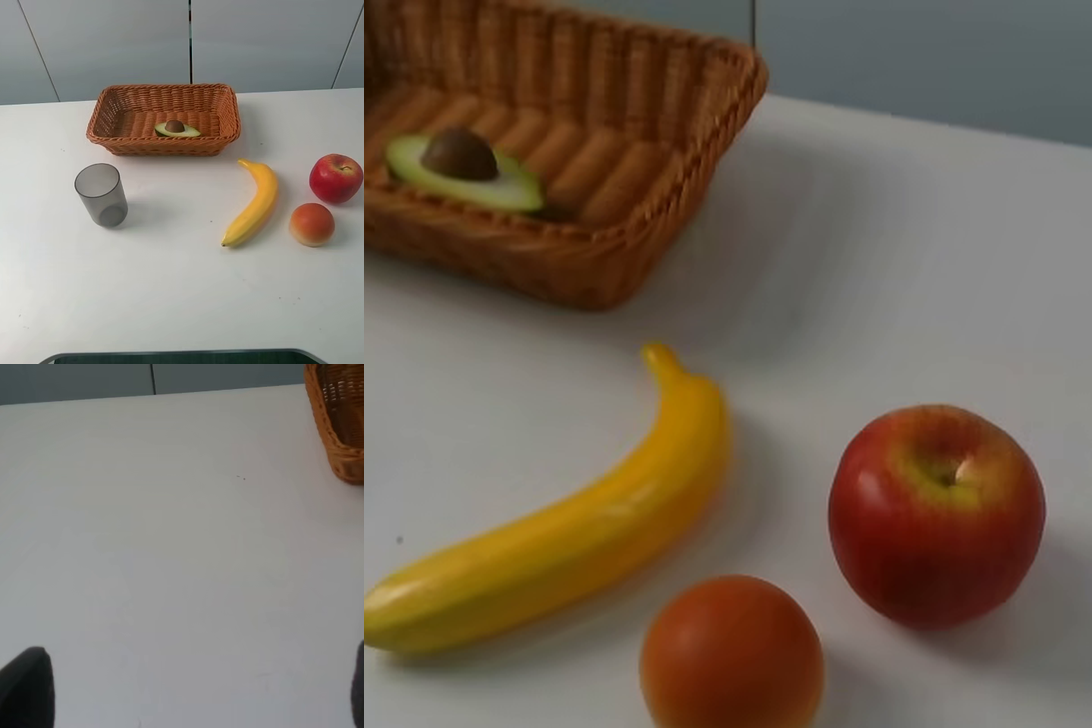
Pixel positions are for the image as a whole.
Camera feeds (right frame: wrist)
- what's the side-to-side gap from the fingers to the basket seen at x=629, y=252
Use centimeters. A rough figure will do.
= left: 4
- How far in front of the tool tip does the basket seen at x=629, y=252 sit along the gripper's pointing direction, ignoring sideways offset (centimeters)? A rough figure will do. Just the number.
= 39
